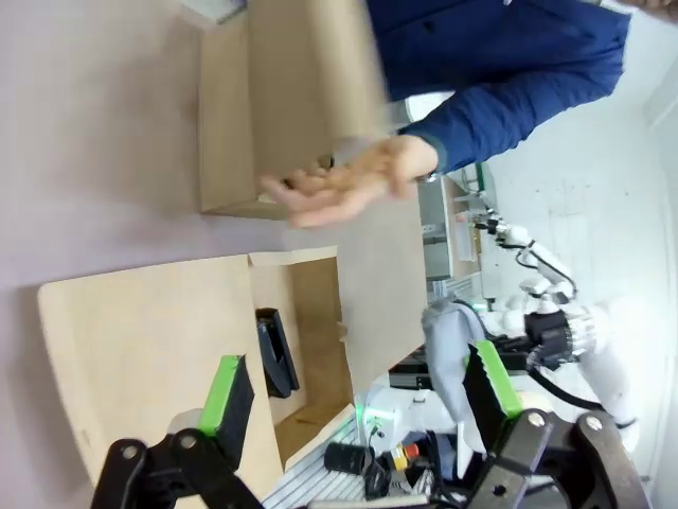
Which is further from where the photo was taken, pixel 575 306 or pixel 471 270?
pixel 471 270

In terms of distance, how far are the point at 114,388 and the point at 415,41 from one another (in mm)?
714

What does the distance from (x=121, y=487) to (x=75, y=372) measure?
7.96 inches

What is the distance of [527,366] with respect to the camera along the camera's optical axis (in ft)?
1.745

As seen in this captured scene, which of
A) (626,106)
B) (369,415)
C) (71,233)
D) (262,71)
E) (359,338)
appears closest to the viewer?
(71,233)

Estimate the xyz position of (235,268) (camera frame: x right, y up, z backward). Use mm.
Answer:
(-97, -8, -352)

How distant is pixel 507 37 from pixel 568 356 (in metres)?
0.558

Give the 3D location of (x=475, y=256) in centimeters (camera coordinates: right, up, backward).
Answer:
(81.6, 2.5, -221.0)

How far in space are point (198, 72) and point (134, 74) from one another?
0.100 meters

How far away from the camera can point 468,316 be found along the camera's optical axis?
57.6 cm

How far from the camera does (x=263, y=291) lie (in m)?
0.513

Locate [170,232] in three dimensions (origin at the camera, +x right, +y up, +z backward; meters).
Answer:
(-0.180, 0.029, -0.384)

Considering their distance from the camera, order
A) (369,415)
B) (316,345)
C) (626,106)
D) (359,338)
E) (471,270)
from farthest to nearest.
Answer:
(626,106)
(471,270)
(369,415)
(359,338)
(316,345)

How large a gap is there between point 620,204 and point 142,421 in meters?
3.606

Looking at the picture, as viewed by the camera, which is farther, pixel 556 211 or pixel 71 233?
pixel 556 211

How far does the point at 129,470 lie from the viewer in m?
0.077

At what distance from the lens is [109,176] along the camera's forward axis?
1.048 feet

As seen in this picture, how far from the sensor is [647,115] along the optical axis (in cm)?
246.6

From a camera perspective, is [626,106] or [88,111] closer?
[88,111]

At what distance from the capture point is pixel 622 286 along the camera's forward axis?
8.784ft

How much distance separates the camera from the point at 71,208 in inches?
11.16

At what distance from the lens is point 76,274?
285 millimetres

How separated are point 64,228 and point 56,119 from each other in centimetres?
10.2
